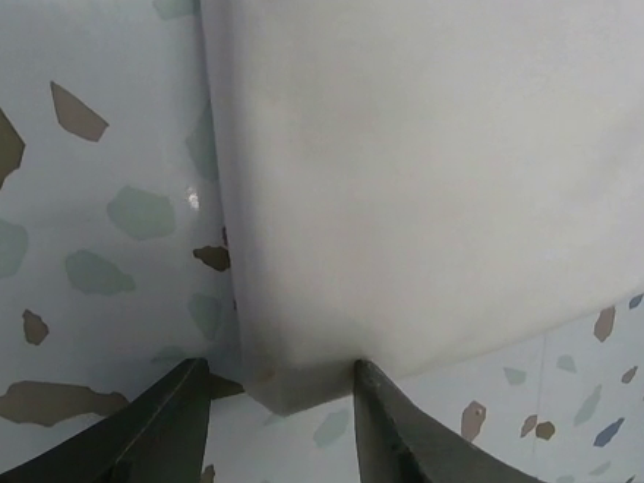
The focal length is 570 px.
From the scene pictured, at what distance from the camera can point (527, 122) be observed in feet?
0.492

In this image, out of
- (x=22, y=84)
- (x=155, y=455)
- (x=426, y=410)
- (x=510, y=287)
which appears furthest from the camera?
(x=426, y=410)

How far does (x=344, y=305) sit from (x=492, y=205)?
4.8 cm

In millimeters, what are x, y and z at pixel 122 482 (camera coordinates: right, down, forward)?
(-27, 32, 74)

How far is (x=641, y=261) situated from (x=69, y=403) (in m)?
0.175

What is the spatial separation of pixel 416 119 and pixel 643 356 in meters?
0.188

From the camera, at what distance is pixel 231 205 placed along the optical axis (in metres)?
0.131

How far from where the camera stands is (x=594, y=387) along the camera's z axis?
0.242 meters

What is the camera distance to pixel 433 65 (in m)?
0.133

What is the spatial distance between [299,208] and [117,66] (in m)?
0.048

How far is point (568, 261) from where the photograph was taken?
0.548 feet

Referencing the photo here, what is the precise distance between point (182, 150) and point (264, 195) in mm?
23

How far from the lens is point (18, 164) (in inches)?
4.54

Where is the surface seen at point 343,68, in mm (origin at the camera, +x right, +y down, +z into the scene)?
(4, -36, 123)

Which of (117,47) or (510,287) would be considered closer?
(117,47)

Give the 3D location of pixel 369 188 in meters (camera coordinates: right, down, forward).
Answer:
(0.011, -0.012, 0.134)

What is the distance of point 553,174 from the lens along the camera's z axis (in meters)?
0.157

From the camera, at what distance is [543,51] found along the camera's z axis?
0.483 ft

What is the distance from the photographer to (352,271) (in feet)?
0.453

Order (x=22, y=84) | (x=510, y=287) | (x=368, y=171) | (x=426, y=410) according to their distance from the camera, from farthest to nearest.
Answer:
(x=426, y=410)
(x=510, y=287)
(x=368, y=171)
(x=22, y=84)

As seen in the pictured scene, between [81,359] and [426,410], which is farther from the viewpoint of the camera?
[426,410]

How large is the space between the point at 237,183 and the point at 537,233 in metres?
0.086
